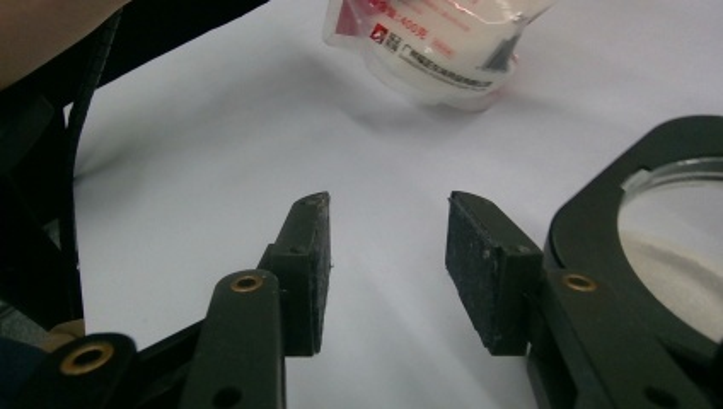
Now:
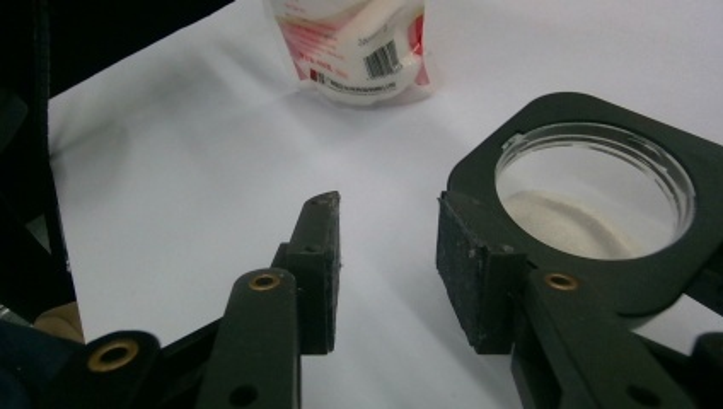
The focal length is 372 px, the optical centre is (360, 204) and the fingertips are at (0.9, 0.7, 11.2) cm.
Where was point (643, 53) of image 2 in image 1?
out of view
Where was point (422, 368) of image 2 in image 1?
out of view
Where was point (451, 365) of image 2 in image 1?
out of view
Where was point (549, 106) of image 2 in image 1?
[686, 134]
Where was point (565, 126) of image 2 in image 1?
[708, 163]
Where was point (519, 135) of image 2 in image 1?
[646, 172]
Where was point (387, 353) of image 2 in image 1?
out of view
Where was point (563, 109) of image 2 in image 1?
[705, 141]
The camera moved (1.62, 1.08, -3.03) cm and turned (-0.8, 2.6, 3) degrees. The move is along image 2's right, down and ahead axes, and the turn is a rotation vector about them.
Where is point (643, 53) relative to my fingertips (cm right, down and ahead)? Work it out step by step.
Same point in image 1: out of view, so can't triangulate
Depth ≈ 25.8 cm
Right of the camera ≈ 19.8 cm
Down from the camera ≈ -10.6 cm
Offset = (right, down, depth) - fingertips = (19.8, -10.6, 25.8) - (0.9, 0.7, 11.2) = (18.9, -11.3, 14.6) cm
Between the fingers? no
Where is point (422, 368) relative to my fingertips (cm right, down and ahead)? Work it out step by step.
Same point in image 1: out of view, so can't triangulate
Depth ≈ 17.4 cm
Right of the camera = (x - centre x) × depth / focal length = (422 - 360) × 17.4 / 372 = 2.9 cm
Down from the camera = (y - centre y) × depth / focal length = (368 - 204) × 17.4 / 372 = 7.7 cm
Offset = (right, down, depth) - fingertips = (2.9, 7.7, 17.4) - (0.9, 0.7, 11.2) = (2.0, 7.0, 6.2) cm
Between the fingers? no
